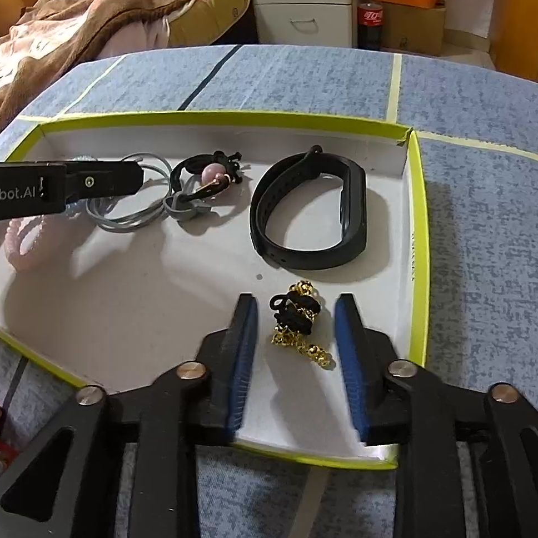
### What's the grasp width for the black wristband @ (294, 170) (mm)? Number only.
52

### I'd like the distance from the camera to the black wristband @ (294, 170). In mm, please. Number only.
170

